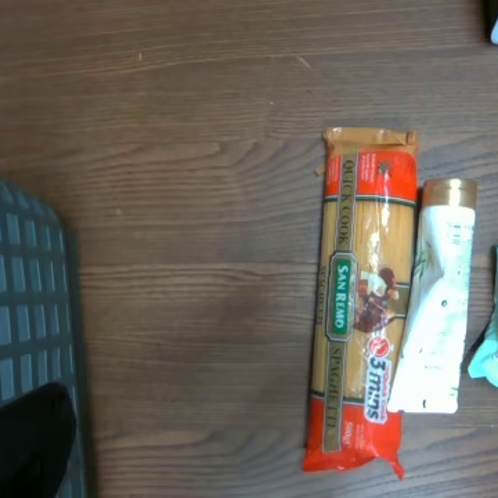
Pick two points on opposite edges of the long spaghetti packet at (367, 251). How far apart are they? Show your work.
Real size ~ 30.5 cm
Opposite edges: (353, 466), (376, 129)
Apparent size = sqrt((376 - 353)**2 + (466 - 129)**2) = 338 px
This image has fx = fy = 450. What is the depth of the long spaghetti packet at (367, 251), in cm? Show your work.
Distance from the camera = focal length * real size / apparent size = 450 * 30.5 / 338 = 40.6 cm
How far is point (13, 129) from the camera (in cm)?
47.2
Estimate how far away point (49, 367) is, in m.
0.374
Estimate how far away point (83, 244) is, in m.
0.458
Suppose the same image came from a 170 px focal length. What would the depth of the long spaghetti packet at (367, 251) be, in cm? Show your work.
Distance from the camera = focal length * real size / apparent size = 170 * 30.5 / 338 = 15.3 cm
